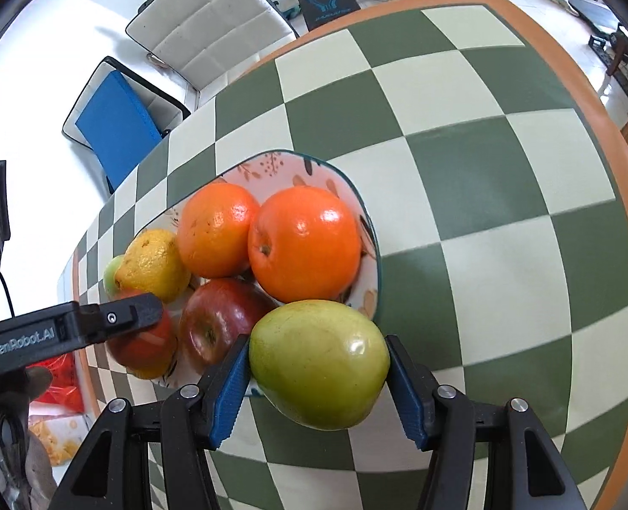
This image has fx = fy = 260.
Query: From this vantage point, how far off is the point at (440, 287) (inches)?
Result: 6
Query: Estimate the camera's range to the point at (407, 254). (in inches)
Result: 6
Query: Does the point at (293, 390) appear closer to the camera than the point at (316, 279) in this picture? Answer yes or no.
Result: Yes
